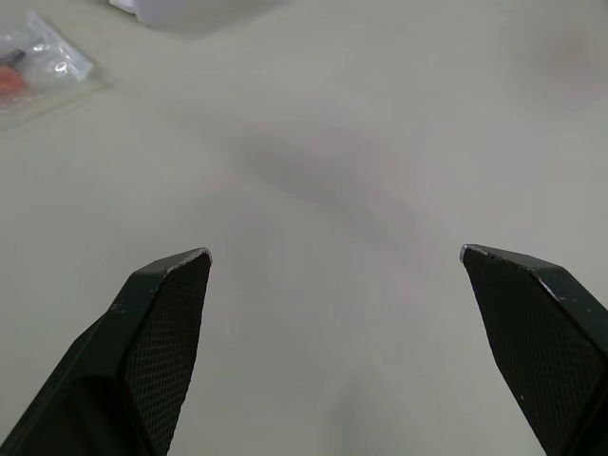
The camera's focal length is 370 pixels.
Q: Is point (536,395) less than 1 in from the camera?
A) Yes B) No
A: B) No
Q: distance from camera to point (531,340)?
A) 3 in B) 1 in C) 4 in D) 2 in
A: A) 3 in
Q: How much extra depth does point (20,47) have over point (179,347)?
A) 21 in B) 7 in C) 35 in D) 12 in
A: B) 7 in
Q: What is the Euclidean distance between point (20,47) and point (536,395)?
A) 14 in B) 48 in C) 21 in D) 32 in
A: A) 14 in
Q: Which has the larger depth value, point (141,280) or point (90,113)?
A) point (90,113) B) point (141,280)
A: A) point (90,113)
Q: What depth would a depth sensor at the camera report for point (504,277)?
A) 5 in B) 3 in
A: B) 3 in
